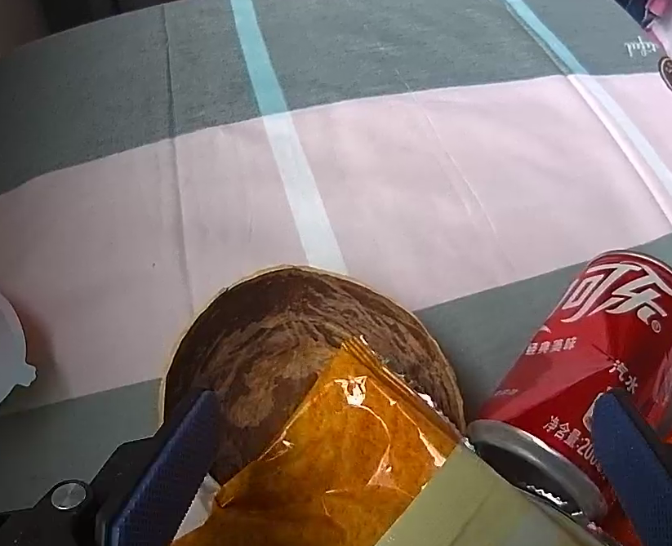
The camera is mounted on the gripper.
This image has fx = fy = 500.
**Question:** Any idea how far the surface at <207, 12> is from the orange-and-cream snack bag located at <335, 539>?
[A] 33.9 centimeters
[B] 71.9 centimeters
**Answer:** [A] 33.9 centimeters

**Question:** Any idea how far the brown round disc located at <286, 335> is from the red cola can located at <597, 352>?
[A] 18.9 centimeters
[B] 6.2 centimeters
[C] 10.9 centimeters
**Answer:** [C] 10.9 centimeters

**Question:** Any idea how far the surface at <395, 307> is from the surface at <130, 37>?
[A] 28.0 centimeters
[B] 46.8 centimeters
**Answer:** [A] 28.0 centimeters

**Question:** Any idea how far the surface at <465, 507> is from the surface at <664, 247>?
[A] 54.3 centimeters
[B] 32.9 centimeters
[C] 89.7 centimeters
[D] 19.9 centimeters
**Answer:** [D] 19.9 centimeters

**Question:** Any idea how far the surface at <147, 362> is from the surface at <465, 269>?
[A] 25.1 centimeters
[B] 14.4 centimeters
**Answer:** [B] 14.4 centimeters

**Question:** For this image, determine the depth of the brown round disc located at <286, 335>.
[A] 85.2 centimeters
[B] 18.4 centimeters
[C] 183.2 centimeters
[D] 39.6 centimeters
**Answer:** [B] 18.4 centimeters

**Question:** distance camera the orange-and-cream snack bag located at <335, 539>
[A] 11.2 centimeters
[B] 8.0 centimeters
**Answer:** [A] 11.2 centimeters

